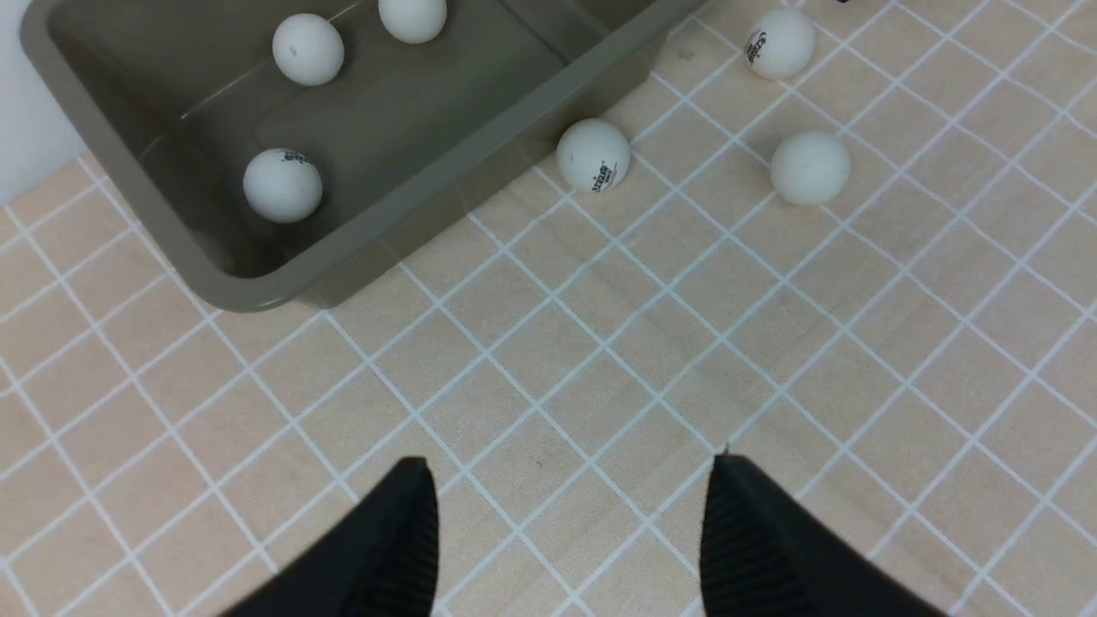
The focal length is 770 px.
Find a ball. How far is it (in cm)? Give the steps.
Location: (809, 165)
Edge pixels: (770, 168), (850, 168)
Span in the image = 850 - 770 = 80 px
Physical span ~ 4.0 cm
Depth = focal length * physical span / span in the image = 770 * 4.0 / 80 = 38.5 cm
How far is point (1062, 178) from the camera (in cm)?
43.2
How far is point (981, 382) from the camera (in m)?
0.39
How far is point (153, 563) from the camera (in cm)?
37.1
